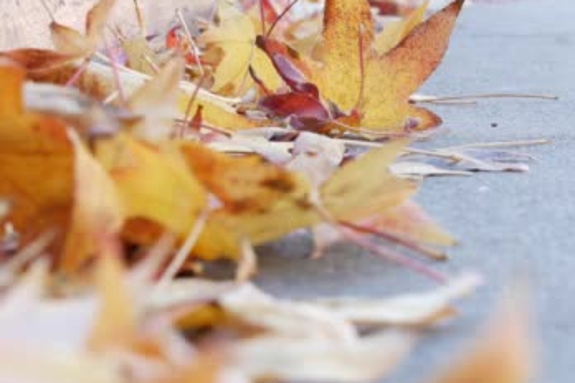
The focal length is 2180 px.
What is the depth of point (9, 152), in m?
0.690
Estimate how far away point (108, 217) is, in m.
0.668
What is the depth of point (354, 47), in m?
0.895
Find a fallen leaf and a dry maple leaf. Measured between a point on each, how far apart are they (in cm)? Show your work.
Fallen leaf: at (321, 359), depth ≈ 63.0 cm
Dry maple leaf: at (372, 58), depth ≈ 89.6 cm
Gap across the image ≈ 10.7 cm
Depth gap = 89.6 − 63.0 = 26.6 cm
Total distance = √(gap across the image² + depth gap²) = √(10.7² + 26.6²) = 28.7 cm
